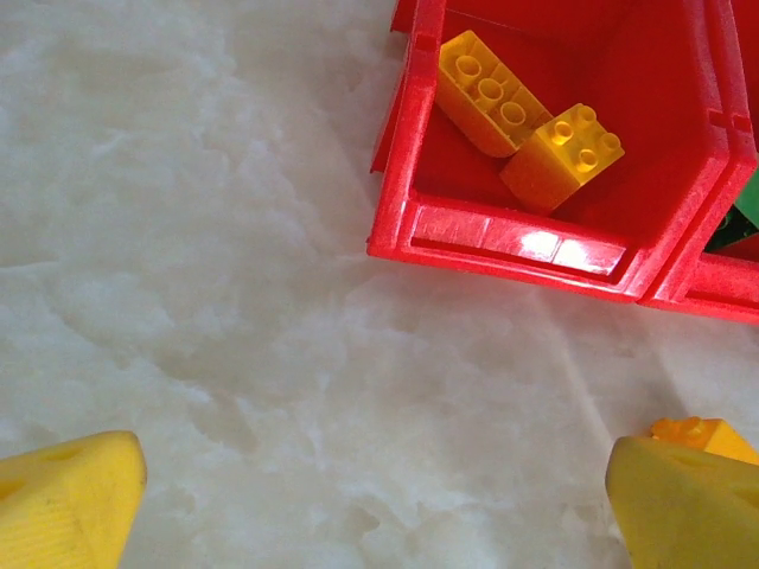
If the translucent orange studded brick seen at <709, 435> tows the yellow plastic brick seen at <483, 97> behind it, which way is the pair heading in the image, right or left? Right
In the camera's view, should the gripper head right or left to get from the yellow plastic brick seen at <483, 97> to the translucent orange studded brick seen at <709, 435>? Right
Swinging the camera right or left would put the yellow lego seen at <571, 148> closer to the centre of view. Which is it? Right
